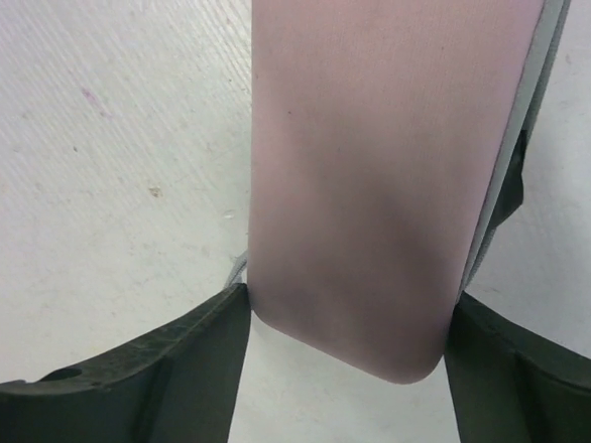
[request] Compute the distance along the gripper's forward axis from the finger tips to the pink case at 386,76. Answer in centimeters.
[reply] 0.9 centimeters
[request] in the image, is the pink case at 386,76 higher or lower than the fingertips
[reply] Higher
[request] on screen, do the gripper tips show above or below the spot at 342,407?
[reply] Above
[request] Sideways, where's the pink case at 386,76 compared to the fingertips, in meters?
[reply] Right 0.011 meters
